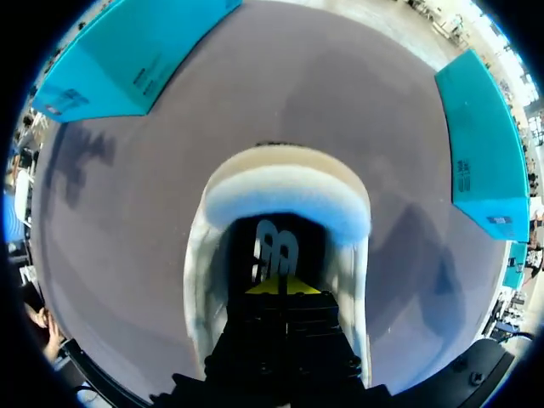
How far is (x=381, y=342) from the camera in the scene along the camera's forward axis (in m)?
0.162

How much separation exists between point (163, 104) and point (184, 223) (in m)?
0.136

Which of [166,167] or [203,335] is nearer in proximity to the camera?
[203,335]

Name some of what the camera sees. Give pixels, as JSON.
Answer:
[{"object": "padded collar", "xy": [285, 194]}]

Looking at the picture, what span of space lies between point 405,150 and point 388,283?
154 mm

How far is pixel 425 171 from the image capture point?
17.2 cm

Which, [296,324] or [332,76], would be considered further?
[332,76]

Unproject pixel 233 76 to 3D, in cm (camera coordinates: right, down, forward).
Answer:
(-5.5, -14.3, 14.8)

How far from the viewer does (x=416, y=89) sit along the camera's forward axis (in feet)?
0.588

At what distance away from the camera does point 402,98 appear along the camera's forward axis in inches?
6.81

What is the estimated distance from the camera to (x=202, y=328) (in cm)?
6.9

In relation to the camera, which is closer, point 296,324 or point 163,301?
point 296,324

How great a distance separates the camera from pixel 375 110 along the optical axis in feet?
0.542

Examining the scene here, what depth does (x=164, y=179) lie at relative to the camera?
13.9cm

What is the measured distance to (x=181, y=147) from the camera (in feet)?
0.463

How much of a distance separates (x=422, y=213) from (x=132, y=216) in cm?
32.2

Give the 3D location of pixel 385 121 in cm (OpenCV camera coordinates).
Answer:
(11.8, -10.1, 16.6)

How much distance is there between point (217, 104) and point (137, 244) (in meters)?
0.161
